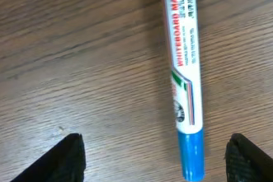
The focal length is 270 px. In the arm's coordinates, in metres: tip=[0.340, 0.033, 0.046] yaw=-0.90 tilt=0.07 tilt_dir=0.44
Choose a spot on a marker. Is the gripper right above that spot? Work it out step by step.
Marker: pixel (184, 51)
Spot straight below the gripper: (155, 74)
Offset right in the picture ≈ 0.013 m
Offset up in the picture ≈ 0.020 m
Picture right, in the arm's axes = (cos(yaw), sin(yaw)) = (cos(-0.90), sin(-0.90)) = (0.622, -0.783)
Picture up, in the arm's axes = (-sin(yaw), cos(yaw)) = (0.783, 0.622)
Move = offset right × picture right + offset up × picture up = 0.013 × (0.622, -0.783) + 0.020 × (0.783, 0.622) = (0.024, 0.002) m
Target = tip + move = (0.340, 0.033) + (0.024, 0.002) = (0.364, 0.035) m
Distance to move = √(0.024² + 0.002²) = 0.024 m
Lined up (within 0.02 m)? 0.024 ≥ 0.02, so no
